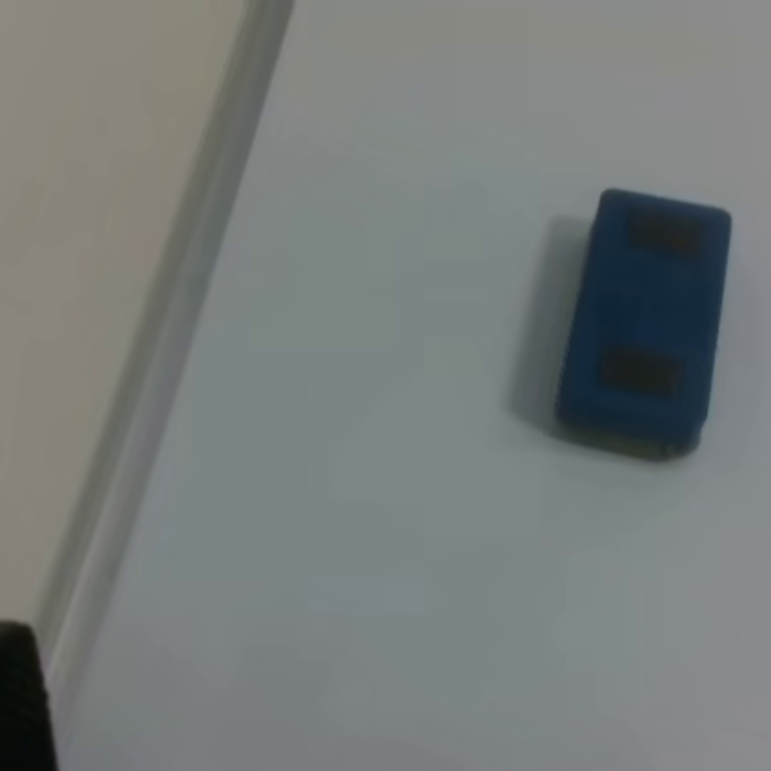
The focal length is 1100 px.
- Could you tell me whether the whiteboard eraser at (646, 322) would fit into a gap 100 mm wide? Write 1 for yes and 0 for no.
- 1
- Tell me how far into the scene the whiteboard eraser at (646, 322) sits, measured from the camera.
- 40.3 cm
